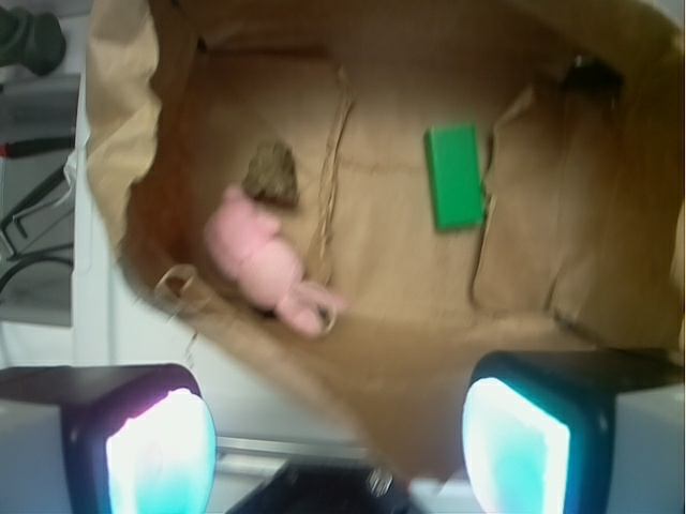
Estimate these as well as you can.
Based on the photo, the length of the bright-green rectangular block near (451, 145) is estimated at 6 cm.
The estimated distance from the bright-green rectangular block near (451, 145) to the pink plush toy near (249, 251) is 14 cm.
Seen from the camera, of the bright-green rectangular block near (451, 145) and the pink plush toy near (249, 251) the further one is the bright-green rectangular block.
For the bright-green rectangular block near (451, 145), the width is 3 cm.
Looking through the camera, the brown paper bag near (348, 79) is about 23 cm away.
